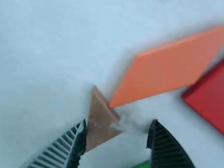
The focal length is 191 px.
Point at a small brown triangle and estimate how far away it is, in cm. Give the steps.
Pixel: (99, 118)
Edge pixels: (88, 119), (117, 121)
Apparent size = √((117 − 88)² + (121 − 119)²) = 29 px
True size ≈ 1.9 cm
Distance from the camera = focal length × true size ÷ apparent size = 191 × 1.9 ÷ 29 = 12.5 cm
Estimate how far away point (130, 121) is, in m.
0.128
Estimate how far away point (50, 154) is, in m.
0.094
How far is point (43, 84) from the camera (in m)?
0.129
